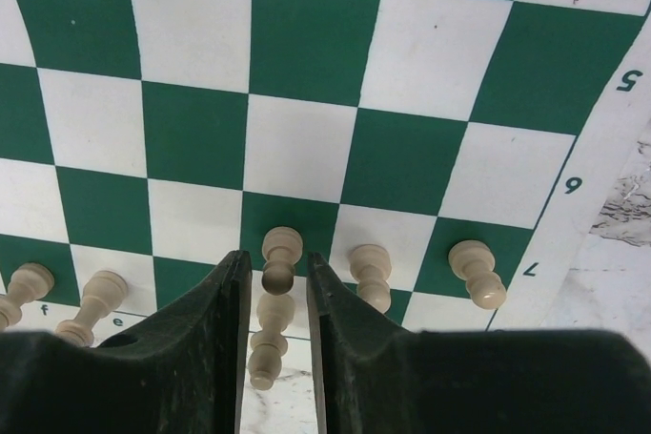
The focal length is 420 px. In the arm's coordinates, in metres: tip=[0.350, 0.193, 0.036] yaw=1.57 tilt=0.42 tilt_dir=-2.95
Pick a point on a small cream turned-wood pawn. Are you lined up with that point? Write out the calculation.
Small cream turned-wood pawn: pixel (470, 258)
Going straight down, the gripper lands at: (278, 255)
Gap right in the picture ≈ 0.071 m
Gap up in the picture ≈ -0.003 m
Picture right, in the arm's axes = (cos(yaw), sin(yaw)) = (cos(1.57), sin(1.57)) = (0.001, 1.000)
Picture up, in the arm's axes = (-sin(yaw), cos(yaw)) = (-1.000, 0.001)
Move = gap right × picture right + gap up × picture up = 0.071 × (0.001, 1.000) + (-0.003) × (-1.000, 0.001) = (0.003, 0.071) m
New position = tip + move = (0.350, 0.193) + (0.003, 0.071) = (0.353, 0.264) m
Distance to move = √(0.003² + 0.071²) = 0.071 m
Lined up (within 0.02 m)? 0.071 ≥ 0.02, so no
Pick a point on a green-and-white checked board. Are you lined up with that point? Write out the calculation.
Green-and-white checked board: pixel (145, 116)
Going straight down, the gripper lands at: (278, 255)
Gap right in the picture ≈ -0.047 m
Gap up in the picture ≈ 0.048 m
Picture right, in the arm's axes = (cos(yaw), sin(yaw)) = (cos(1.57), sin(1.57)) = (0.001, 1.000)
Picture up, in the arm's axes = (-sin(yaw), cos(yaw)) = (-1.000, 0.001)
Move = gap right × picture right + gap up × picture up = -0.047 × (0.001, 1.000) + 0.048 × (-1.000, 0.001) = (-0.048, -0.047) m
New position = tip + move = (0.350, 0.193) + (-0.048, -0.047) = (0.302, 0.146) m
Distance to move = √((-0.048)² + (-0.047)²) = 0.067 m
Lined up (within 0.02 m)? 0.067 ≥ 0.02, so no
